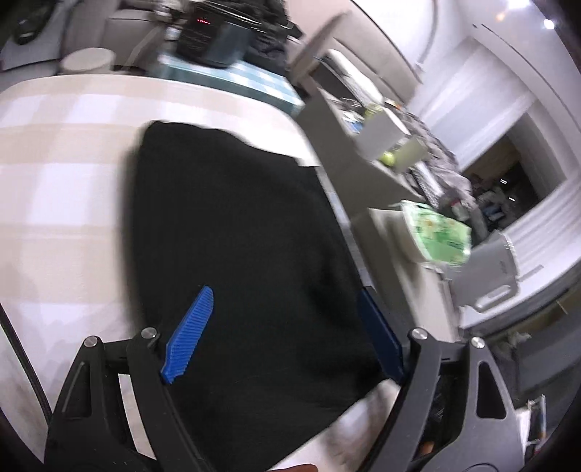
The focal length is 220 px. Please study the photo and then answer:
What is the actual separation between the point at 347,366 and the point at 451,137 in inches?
170.14

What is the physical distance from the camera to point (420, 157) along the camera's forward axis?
28.02 inches

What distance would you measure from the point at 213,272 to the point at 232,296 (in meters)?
0.030

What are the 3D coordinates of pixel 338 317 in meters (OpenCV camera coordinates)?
(0.071, 0.118, 0.276)

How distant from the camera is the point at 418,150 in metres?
0.696

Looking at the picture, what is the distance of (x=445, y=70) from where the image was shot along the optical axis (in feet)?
8.087

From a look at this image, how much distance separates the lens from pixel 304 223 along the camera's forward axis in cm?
31.9

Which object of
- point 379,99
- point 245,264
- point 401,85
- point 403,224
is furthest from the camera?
point 401,85

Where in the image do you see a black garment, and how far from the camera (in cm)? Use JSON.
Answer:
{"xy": [240, 232], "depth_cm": 25.3}

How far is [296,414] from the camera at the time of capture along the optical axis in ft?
0.622

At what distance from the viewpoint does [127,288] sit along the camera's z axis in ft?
0.595

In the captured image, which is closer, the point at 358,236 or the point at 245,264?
the point at 245,264

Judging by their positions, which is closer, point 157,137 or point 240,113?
point 157,137

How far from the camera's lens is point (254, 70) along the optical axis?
0.932m

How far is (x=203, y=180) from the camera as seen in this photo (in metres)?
0.257

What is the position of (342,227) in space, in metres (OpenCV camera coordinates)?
(0.108, -0.002, 0.413)

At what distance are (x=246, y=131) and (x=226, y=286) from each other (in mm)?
330

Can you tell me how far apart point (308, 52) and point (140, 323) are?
3.067m
